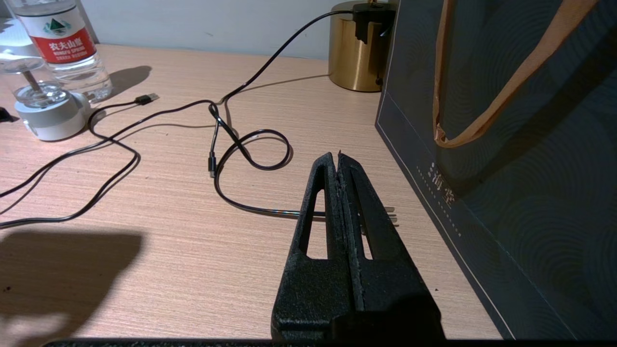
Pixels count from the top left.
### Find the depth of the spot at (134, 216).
It's about 30.5 cm away.

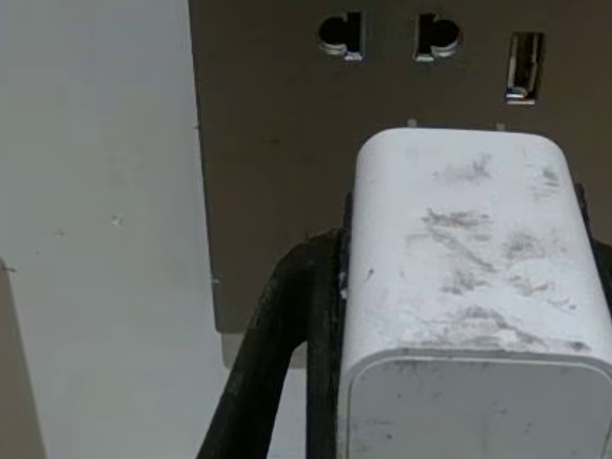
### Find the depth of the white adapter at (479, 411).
It's about 8.5 cm away.

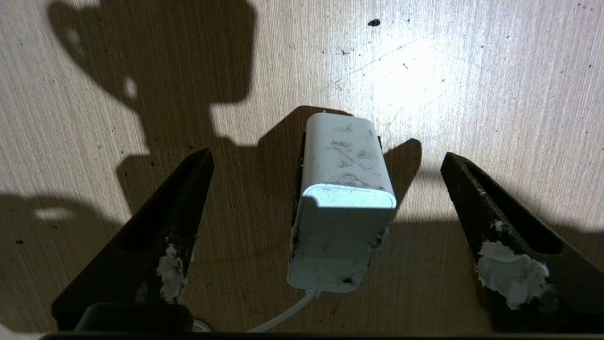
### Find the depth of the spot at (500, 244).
It's about 9.1 cm away.

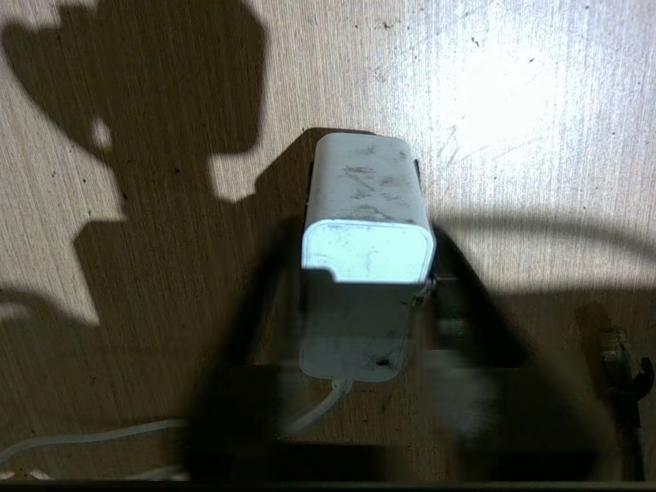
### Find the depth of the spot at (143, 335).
It's about 17.4 cm away.

